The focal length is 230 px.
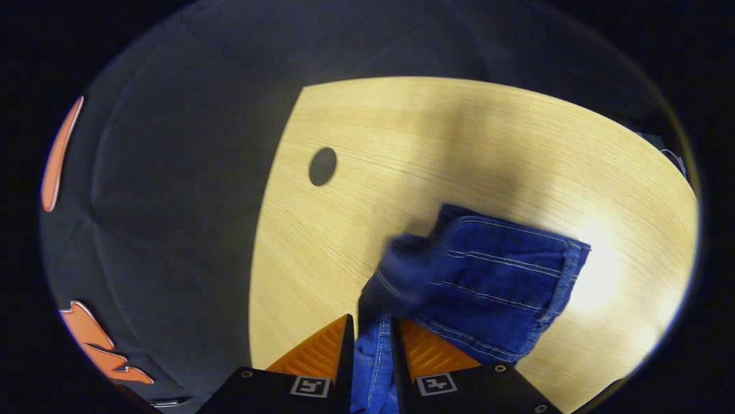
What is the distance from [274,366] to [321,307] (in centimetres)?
20.7

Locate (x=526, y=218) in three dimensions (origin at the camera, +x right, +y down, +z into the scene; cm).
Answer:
(12.0, 0.7, 13.6)

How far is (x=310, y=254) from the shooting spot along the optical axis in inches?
10.89

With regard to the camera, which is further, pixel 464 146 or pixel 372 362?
pixel 464 146

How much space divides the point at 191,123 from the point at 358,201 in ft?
0.823

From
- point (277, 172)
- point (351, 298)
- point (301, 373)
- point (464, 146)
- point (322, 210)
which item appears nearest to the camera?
point (301, 373)

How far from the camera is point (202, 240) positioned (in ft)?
0.902

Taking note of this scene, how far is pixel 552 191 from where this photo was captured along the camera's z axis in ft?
0.410

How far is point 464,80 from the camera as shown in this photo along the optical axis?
0.561ft

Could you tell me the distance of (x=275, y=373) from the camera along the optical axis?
0.056 m

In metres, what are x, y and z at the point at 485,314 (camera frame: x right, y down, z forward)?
(0.086, 0.085, 0.126)

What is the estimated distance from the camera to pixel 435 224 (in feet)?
0.593

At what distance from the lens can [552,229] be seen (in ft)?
0.398

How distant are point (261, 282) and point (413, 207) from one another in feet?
1.086

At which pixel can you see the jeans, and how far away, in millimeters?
(494, 276), 134 millimeters

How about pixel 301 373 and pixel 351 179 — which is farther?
pixel 351 179

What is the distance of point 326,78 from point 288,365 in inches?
17.36

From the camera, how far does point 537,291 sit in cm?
10.7
